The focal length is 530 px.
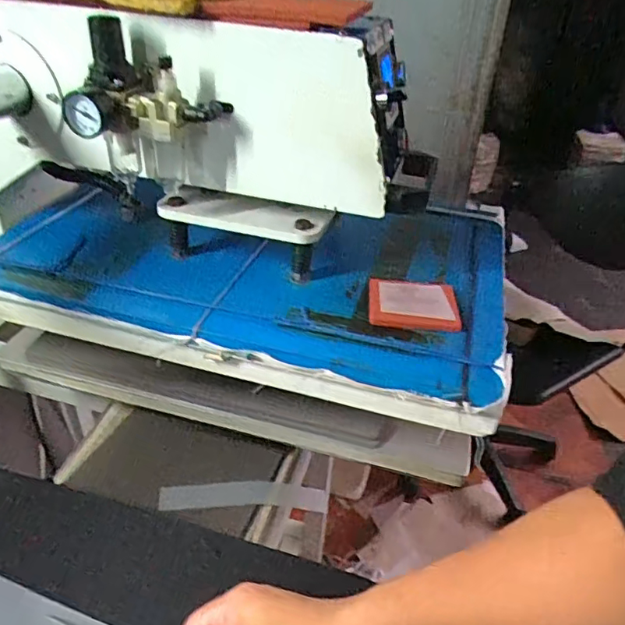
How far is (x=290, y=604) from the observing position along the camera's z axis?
34.0cm

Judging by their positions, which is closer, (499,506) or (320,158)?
(320,158)

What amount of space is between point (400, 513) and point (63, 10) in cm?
133.8

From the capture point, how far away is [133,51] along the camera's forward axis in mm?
522

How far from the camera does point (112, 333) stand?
22.02 inches

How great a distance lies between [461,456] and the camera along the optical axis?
0.572 metres

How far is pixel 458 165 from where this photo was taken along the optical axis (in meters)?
1.990

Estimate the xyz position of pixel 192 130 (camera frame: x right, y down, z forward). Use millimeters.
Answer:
(-121, -184, 538)

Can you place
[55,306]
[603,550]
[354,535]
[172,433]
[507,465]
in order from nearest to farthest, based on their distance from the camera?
[603,550], [55,306], [172,433], [354,535], [507,465]

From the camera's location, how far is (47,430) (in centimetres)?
112.3

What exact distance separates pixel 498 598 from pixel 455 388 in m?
0.188

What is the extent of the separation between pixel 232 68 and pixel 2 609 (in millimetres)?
491

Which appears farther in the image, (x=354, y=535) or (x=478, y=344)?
(x=354, y=535)

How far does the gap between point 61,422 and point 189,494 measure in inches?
26.18

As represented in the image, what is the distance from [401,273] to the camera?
61.4cm

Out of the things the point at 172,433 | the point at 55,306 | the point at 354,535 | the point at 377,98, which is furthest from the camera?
the point at 354,535

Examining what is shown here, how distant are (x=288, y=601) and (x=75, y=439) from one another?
0.949m

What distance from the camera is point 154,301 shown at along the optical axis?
558 mm

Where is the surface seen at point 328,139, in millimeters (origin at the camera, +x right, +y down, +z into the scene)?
(15, -165, 509)

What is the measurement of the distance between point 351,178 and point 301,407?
253 millimetres

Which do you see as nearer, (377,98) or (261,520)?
(377,98)

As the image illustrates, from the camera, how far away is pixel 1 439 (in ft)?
3.500

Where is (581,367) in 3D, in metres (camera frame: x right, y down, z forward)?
(0.643, 0.131, 1.272)
